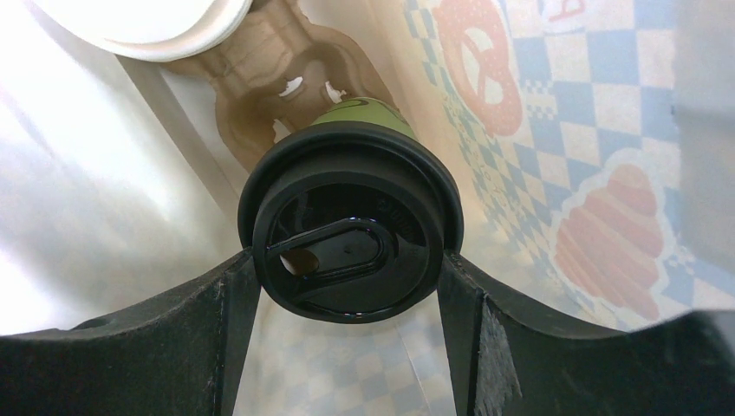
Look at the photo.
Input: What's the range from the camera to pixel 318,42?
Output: 8.3 in.
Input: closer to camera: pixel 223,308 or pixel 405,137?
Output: Pixel 223,308.
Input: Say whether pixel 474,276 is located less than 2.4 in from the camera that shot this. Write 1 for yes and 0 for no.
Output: 0
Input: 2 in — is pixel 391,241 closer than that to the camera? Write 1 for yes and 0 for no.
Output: 0
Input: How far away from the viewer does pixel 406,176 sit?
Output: 5.0 in.
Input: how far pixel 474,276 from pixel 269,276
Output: 3.0 in.
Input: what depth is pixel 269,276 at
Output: 5.5 in.
